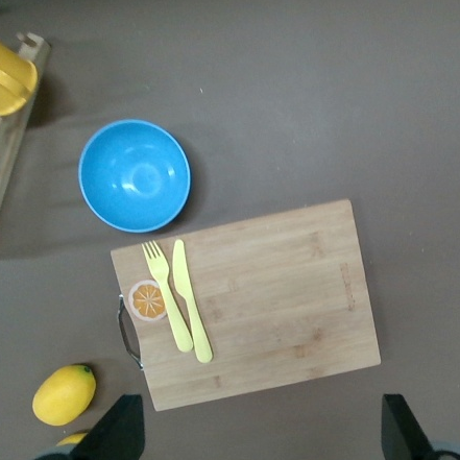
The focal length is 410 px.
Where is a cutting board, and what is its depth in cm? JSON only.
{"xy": [280, 283], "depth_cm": 55.1}
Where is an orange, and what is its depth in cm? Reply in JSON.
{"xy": [145, 298], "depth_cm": 54.5}
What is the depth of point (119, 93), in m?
0.53
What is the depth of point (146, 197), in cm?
52.9
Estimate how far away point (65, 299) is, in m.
0.56
